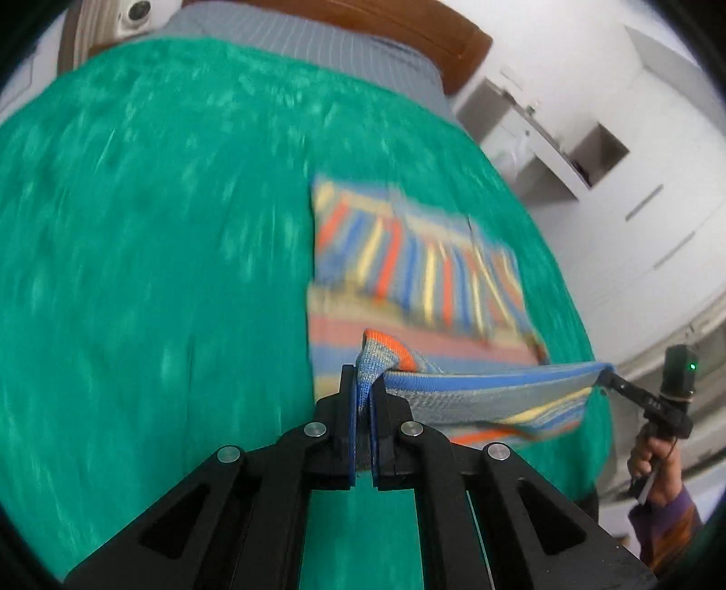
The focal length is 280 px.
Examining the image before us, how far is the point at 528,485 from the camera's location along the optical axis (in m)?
0.047

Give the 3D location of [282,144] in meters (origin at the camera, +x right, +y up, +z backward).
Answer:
(-0.118, 0.234, -0.365)

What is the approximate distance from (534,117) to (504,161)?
2.654ft

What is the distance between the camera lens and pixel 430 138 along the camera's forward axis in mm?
670

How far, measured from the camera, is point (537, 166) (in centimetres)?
194.2

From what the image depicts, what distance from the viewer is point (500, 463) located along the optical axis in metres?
0.055

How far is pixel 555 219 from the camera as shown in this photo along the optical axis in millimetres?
1934

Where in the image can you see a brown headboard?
(408,27)

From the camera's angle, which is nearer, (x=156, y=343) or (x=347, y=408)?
(x=347, y=408)

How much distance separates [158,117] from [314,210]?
1.068 ft

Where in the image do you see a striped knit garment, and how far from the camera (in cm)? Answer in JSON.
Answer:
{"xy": [408, 272], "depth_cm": 33.6}

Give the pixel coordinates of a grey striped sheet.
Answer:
[317,41]

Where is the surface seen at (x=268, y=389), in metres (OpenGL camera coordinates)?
(-0.071, -0.070, -0.200)

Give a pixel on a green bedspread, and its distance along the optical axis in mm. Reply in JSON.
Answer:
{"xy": [159, 272], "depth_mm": 201}

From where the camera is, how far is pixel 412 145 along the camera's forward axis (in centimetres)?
57.4

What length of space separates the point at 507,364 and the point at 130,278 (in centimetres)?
44.9

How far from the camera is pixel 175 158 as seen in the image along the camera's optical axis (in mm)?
265

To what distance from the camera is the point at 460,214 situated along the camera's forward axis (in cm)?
48.5

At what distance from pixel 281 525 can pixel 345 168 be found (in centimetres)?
43.4

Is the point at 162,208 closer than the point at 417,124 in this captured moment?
Yes

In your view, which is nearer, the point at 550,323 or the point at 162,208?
the point at 162,208
